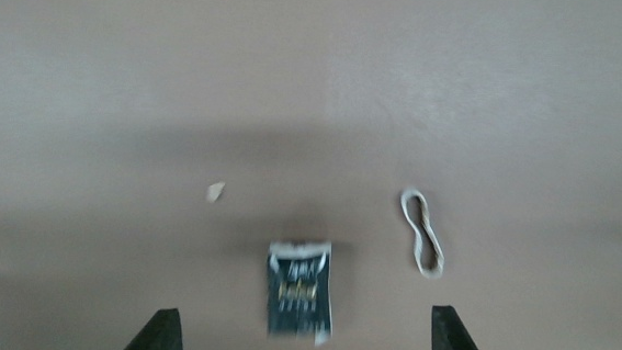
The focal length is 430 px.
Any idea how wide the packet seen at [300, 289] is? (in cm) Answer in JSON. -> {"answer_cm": 5.2}
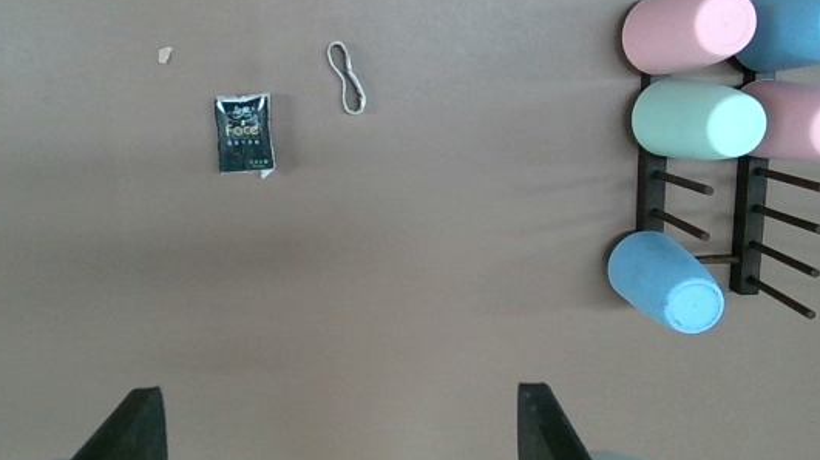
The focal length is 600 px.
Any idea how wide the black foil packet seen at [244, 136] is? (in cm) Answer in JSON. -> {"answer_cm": 5.4}
